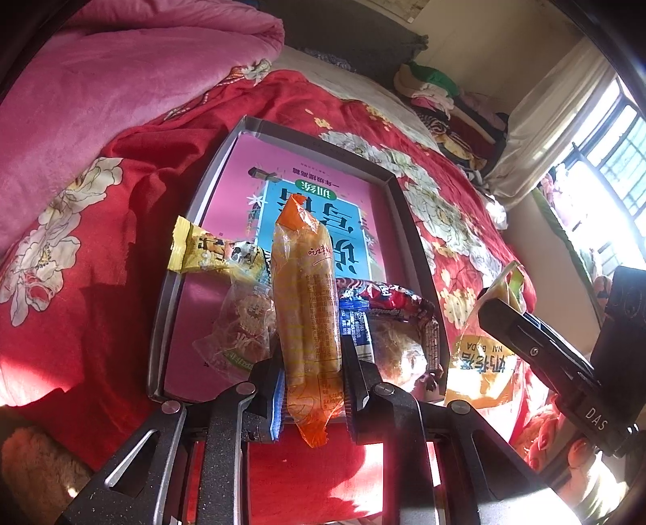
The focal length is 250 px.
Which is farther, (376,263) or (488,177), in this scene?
(488,177)

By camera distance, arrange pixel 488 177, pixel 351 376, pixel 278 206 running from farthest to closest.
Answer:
pixel 488 177
pixel 278 206
pixel 351 376

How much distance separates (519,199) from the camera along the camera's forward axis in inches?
51.26

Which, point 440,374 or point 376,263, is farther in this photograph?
point 376,263

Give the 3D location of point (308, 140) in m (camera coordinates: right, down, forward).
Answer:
(-0.013, -0.174, 0.285)

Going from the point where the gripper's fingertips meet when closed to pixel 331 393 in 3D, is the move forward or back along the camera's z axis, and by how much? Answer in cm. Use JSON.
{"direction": "back", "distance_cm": 3.6}

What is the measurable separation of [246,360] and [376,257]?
17.6 cm

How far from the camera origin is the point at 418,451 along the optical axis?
0.165 feet

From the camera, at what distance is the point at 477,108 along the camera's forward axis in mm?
1257

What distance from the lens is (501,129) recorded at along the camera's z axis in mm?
1300

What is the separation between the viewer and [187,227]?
0.14 metres

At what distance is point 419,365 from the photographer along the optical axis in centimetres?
17.5

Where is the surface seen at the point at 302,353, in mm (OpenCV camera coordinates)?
(-6, 30, 94)

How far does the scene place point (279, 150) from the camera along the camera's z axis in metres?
0.28

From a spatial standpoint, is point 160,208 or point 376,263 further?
point 376,263

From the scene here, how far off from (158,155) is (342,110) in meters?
0.49

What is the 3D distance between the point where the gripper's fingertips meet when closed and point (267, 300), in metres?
0.04

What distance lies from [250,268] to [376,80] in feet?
6.75

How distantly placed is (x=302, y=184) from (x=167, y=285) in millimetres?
189

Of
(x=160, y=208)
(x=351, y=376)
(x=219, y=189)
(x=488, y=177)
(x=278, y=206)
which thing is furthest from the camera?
(x=488, y=177)

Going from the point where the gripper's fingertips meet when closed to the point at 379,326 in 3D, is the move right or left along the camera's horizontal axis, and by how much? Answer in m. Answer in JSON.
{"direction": "right", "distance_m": 0.048}

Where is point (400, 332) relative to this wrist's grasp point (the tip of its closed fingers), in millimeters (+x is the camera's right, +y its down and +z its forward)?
(65, 9, 54)

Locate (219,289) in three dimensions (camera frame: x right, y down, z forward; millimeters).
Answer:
(-68, 9, 165)

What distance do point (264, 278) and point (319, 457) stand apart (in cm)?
12.8

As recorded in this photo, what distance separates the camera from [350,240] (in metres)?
0.25

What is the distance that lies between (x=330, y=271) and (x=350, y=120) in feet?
1.75

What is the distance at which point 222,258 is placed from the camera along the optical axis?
0.15 m
